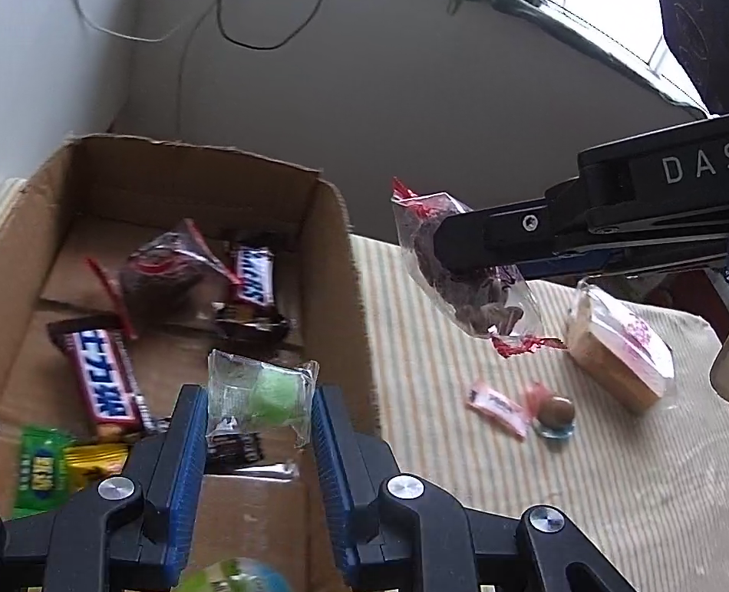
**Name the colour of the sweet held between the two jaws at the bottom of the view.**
The sweet is light green.

**From the camera's point of view, is the green sweet at (270, 393) or the blue chocolate bar at (105, 374) farther away?**
the blue chocolate bar

**From the camera's viewpoint, is the surface at (275, 10) closer in than the surface at (140, 143)? Write 1 for yes and 0 for no.**
0

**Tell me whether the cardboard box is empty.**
No, it has snacks in it.

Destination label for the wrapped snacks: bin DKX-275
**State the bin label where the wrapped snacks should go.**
The wrapped snacks should go to bin DKX-275.

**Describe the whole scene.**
A gripper holds a small sweet in clear wrapping over an open cardboard box containing wrapped snacks. To the right, a second black gripper holds another clear-wrapped item with red ends above a striped cloth. A few more packaged treats lie on the cloth, with a plain wall behind.

